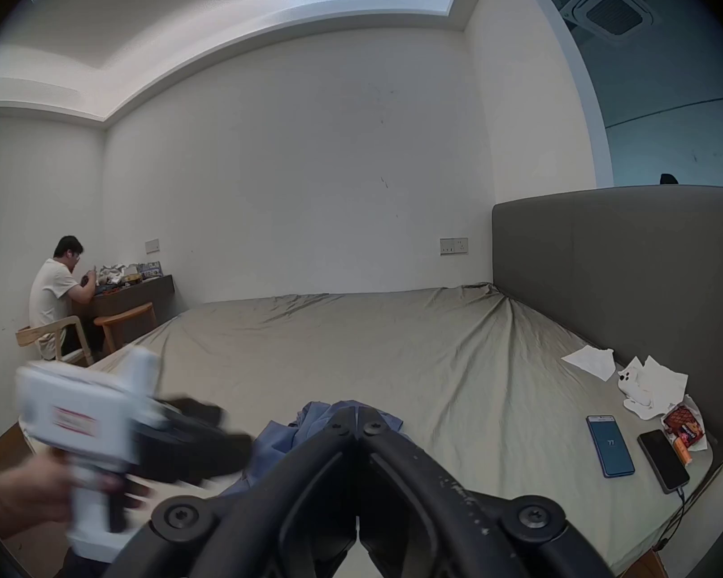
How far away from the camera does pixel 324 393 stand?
1.903 ft

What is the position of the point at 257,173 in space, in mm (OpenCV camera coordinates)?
(-653, -729, 1417)

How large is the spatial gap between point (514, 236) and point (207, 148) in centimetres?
197.1

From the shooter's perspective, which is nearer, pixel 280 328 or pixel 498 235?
pixel 280 328

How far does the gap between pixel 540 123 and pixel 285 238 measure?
1500mm

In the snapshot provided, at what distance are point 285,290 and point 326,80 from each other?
4.599ft

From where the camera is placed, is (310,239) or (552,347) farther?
(310,239)

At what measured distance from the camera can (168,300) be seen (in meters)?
1.59

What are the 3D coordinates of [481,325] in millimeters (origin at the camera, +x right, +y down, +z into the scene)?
(454, 136, 886)

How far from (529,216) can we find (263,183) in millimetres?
1473

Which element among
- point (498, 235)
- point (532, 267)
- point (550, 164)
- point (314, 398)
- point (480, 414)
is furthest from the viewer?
point (498, 235)

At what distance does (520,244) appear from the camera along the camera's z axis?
1059 millimetres

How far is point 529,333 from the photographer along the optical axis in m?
0.76

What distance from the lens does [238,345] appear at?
87.8 cm

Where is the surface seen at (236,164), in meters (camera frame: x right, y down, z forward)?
(-0.811, -0.817, 1.406)

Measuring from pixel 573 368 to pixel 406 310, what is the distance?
0.75 meters

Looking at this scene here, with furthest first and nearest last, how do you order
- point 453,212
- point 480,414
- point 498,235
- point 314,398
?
1. point 453,212
2. point 498,235
3. point 314,398
4. point 480,414

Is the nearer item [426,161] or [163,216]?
[426,161]

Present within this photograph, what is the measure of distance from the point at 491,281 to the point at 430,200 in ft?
2.07

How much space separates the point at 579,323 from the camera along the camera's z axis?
2.163 ft

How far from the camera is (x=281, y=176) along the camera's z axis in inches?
55.76

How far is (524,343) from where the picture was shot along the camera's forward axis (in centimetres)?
70.3

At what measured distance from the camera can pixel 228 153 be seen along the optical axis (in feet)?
4.56
